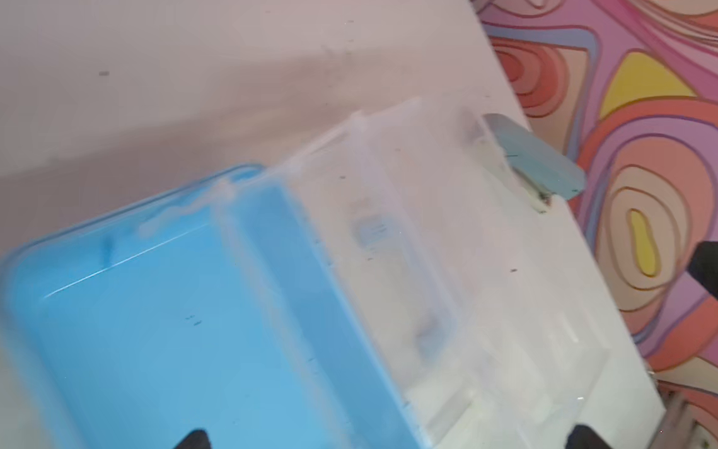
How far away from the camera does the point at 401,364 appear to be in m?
0.371

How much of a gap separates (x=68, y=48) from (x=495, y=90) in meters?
0.490

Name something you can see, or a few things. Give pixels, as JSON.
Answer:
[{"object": "clear lid", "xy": [430, 249]}]

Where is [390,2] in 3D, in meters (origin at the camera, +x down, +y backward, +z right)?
(-0.262, -0.527, 0.042)

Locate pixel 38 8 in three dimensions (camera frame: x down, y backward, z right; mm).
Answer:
(-144, -314, -227)

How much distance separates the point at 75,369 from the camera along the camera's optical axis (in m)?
0.258

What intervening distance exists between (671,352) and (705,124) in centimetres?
31.2

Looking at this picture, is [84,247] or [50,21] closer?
[84,247]

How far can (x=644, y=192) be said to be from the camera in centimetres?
56.9

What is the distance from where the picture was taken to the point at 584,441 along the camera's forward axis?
8.6 centimetres

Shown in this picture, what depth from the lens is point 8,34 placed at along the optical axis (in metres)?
0.299

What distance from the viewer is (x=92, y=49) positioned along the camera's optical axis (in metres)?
0.324

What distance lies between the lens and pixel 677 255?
55.7 centimetres

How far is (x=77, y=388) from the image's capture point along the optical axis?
256 mm

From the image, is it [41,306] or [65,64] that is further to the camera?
[65,64]

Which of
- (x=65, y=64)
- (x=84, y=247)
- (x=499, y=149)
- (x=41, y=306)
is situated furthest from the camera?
(x=499, y=149)

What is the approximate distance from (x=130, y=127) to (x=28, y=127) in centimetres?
5.8

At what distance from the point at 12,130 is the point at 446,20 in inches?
19.69
